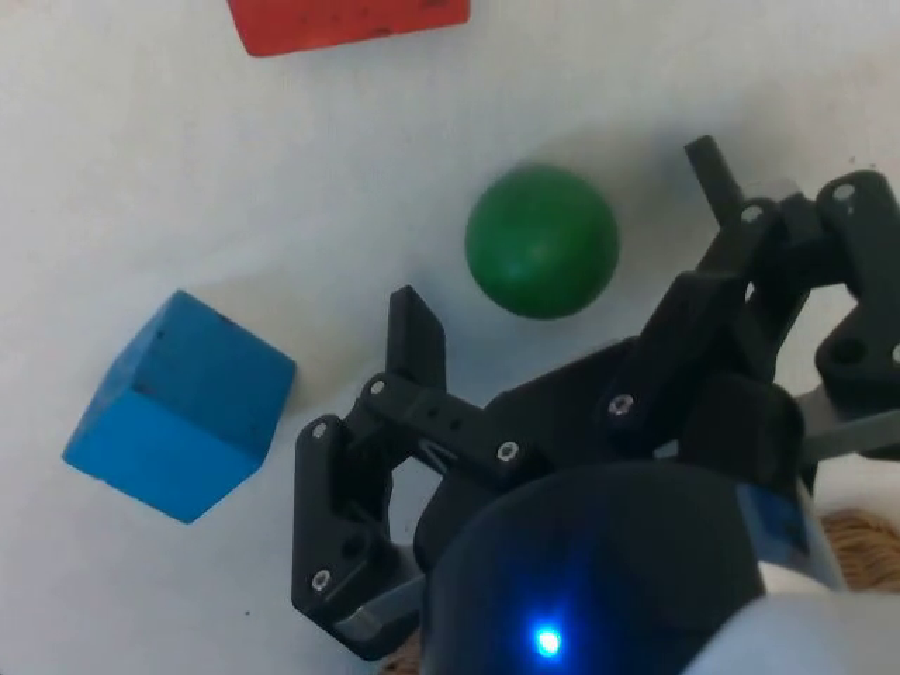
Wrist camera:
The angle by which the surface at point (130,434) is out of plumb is 89°.
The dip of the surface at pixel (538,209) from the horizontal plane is 67°.
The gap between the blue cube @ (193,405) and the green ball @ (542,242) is 0.094 m.
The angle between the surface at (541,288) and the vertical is 86°.
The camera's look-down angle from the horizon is 49°.
